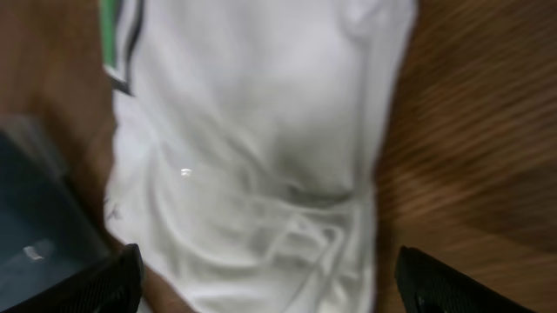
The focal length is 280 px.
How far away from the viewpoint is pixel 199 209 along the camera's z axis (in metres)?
0.137

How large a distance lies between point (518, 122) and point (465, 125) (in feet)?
0.049

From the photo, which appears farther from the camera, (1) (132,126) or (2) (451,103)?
(1) (132,126)

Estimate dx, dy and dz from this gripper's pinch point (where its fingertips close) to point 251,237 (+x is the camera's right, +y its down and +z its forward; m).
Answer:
(-0.011, 0.003, 0.033)

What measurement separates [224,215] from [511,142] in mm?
115

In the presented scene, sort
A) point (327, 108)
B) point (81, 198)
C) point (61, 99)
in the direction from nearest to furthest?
point (327, 108), point (61, 99), point (81, 198)

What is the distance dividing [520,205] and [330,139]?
0.237 ft

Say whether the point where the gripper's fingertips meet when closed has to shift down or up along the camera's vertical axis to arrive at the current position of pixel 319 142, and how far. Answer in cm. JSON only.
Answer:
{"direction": "up", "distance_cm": 4.0}

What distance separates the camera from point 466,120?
0.100 metres

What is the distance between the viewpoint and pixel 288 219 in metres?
0.118

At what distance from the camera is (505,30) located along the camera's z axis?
0.291ft

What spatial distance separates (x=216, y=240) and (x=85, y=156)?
16.4cm

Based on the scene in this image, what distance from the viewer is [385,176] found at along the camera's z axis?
11.9 centimetres

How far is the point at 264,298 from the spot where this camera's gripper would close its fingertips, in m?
0.050

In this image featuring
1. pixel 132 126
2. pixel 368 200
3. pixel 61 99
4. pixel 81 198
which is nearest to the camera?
pixel 368 200

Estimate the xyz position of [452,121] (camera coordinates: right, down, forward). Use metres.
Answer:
(0.064, -0.012, 0.102)

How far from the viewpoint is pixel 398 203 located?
4.72 inches

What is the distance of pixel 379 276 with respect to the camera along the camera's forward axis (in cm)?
13.4

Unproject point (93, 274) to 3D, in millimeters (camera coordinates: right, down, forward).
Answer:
(-45, 30, 69)

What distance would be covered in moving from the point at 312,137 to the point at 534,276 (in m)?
0.097

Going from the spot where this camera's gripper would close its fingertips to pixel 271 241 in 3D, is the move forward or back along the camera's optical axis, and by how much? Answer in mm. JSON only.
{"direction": "forward", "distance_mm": 31}

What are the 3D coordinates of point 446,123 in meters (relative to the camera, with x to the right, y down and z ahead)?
(0.063, -0.012, 0.103)

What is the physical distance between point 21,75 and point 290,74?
0.278 m

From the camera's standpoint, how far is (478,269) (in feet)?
0.367

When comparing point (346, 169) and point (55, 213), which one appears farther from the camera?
point (55, 213)

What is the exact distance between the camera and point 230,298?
0.138 meters

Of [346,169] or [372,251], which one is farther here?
[372,251]
